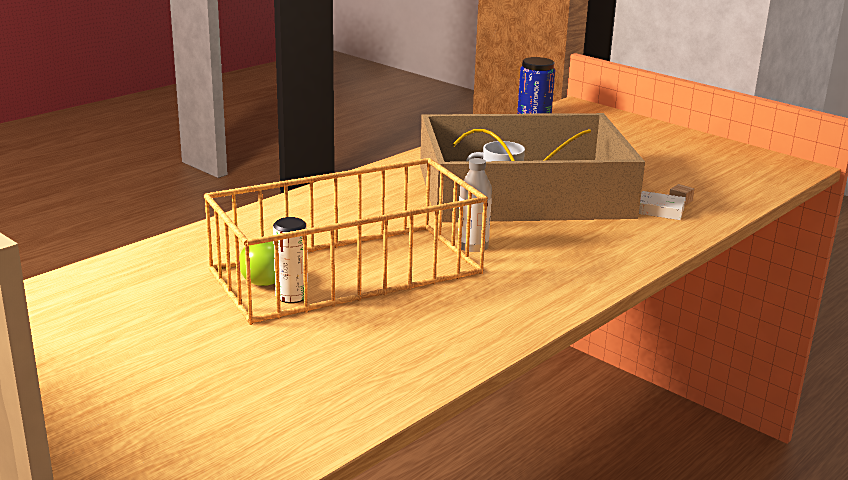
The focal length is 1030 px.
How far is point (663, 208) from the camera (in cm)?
203.4
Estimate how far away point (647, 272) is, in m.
1.819
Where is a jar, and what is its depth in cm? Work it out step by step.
Location: (536, 86)
Opposite edges: (519, 84), (553, 87)
Apparent size = √((553 - 519)² + (87 - 84)²) = 34 px
Real size ≈ 8.3 cm
Depth = focal length × real size / apparent size = 1030 × 8.3 / 34 = 251.4 cm
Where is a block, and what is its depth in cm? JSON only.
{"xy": [683, 192], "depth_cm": 209.1}
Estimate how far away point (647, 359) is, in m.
2.858
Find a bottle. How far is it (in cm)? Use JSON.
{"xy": [476, 210], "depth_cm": 184.0}
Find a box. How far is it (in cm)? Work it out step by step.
Location: (661, 205)
Opposite edges: (640, 202), (683, 208)
Apparent size = √((683 - 640)² + (208 - 202)²) = 43 px
Real size ≈ 8.5 cm
Depth = focal length × real size / apparent size = 1030 × 8.5 / 43 = 203.6 cm
